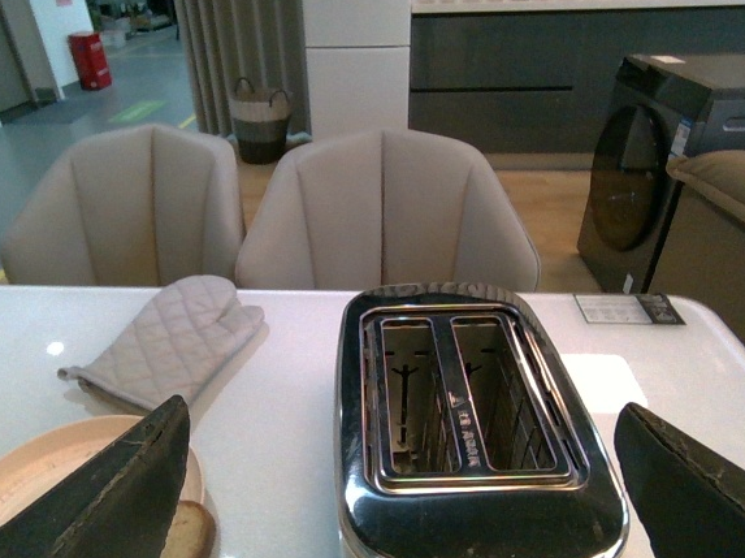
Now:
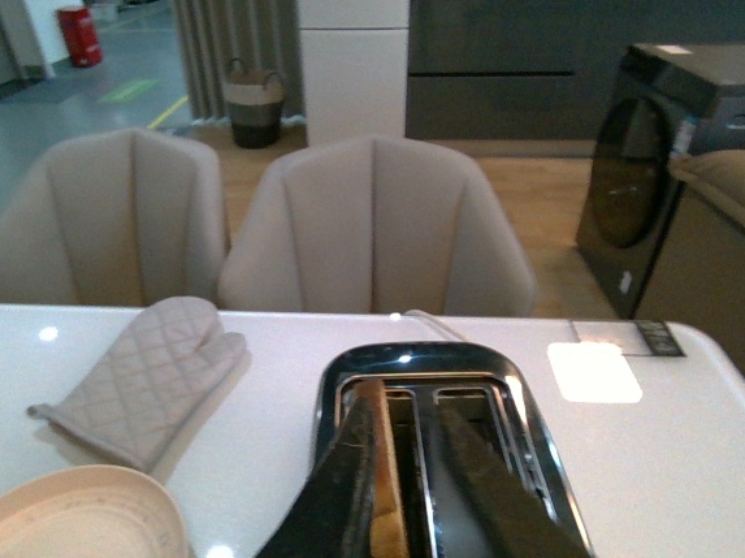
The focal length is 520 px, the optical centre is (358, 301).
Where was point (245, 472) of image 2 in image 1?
[266, 425]
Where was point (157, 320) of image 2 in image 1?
[179, 295]
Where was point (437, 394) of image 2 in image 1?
[453, 322]
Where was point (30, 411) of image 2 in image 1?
[61, 373]
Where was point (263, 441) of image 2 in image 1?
[283, 399]
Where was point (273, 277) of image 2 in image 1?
[287, 261]
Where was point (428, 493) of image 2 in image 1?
[450, 395]
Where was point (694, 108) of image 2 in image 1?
[690, 112]
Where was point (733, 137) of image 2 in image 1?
[728, 138]
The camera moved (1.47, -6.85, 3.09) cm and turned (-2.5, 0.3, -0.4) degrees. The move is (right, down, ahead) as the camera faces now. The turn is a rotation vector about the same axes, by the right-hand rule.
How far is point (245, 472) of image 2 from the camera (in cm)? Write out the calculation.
Match in image 1: (266, 425)
Lens distortion: small
With the camera's turn undone = (266, 425) rotated by (2.5, -0.3, 0.4) degrees = (263, 401)
Disparity in y = 401 - 472 = -71 px
Pixels from centre = 401 - 301 = 100 px
Depth = (focal length · move down - pixels from centre · move ahead) / disparity = (520 · (-6.85) - 100 · 3.09) / (-71) = (-3562 - 309) / (-71) = -3871 / (-71) = 54.5 cm
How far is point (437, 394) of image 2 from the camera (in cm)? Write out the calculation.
Match in image 1: (453, 322)
Lens distortion: small
With the camera's turn undone = (453, 322) rotated by (2.5, -0.3, 0.4) degrees = (450, 300)
Disparity in y = 300 - 394 = -94 px
Pixels from centre = 300 - 301 = -1 px
Depth = (focal length · move down - pixels from centre · move ahead) / disparity = (520 · (-6.85) - (-1) · 3.09) / (-94) = (-3562 - (-3.09)) / (-94) = -3558.91 / (-94) = 37.9 cm
